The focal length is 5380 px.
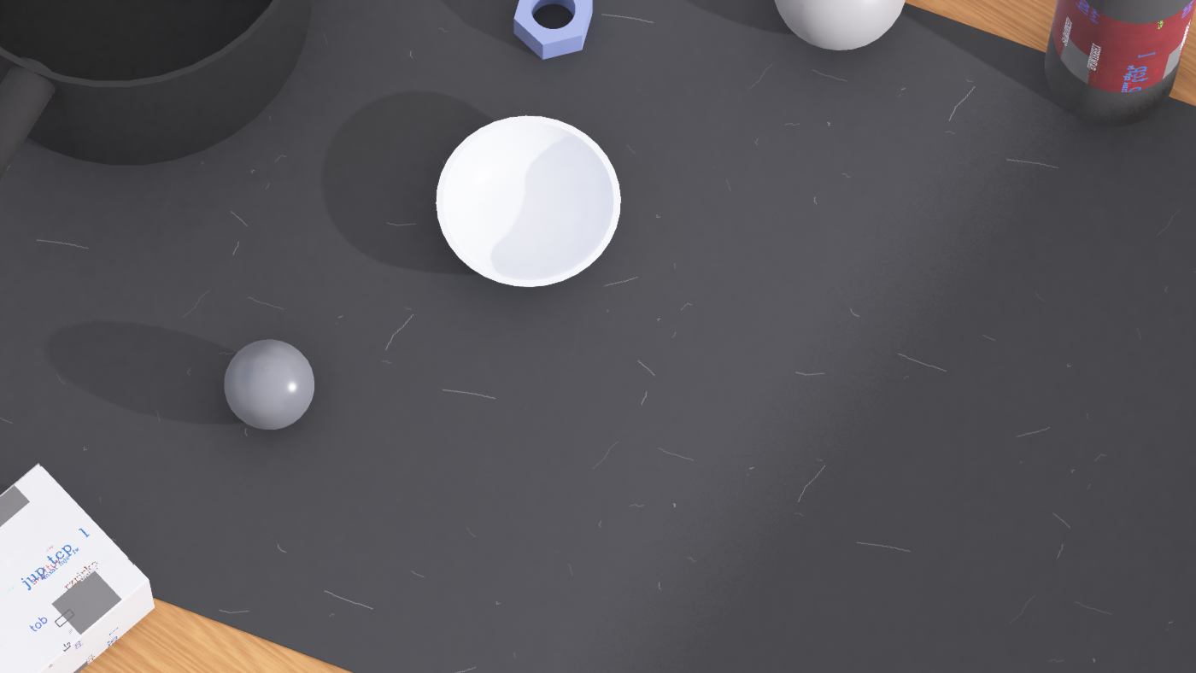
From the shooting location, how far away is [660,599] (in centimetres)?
236.4

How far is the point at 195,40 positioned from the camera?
2452 millimetres

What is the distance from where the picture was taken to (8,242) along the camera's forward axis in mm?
2420

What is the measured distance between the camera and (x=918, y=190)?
2434 mm

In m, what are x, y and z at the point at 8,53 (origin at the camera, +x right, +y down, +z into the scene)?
(-0.258, -0.124, 2.349)

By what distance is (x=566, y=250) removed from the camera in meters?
2.416

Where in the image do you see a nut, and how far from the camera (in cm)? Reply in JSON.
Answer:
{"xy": [553, 38], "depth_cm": 244.0}

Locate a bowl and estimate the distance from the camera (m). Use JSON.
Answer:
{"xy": [528, 201], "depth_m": 2.425}

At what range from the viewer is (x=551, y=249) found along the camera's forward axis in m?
2.417

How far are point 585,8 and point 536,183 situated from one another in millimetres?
84

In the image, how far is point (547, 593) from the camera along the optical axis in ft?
7.756

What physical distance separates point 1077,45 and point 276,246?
0.370 m

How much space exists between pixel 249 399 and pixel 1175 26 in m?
0.437

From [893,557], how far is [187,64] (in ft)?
1.291

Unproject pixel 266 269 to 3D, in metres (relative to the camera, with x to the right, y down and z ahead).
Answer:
(-0.149, -0.030, 2.417)

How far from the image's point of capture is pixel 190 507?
237.6 centimetres
